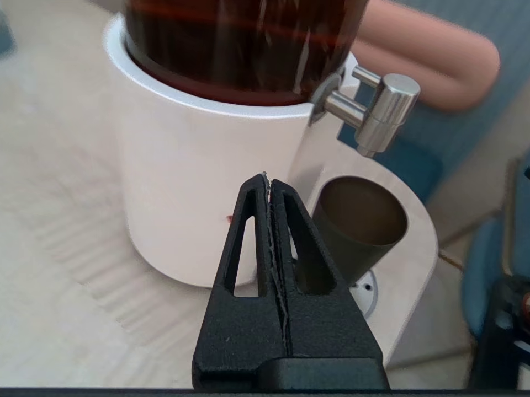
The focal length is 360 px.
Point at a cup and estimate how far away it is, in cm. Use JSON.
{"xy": [360, 218], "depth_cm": 33.9}
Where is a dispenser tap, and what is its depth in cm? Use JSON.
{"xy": [377, 120], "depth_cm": 24.4}
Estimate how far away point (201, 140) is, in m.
0.255
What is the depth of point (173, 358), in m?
0.360
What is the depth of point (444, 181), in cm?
132.8
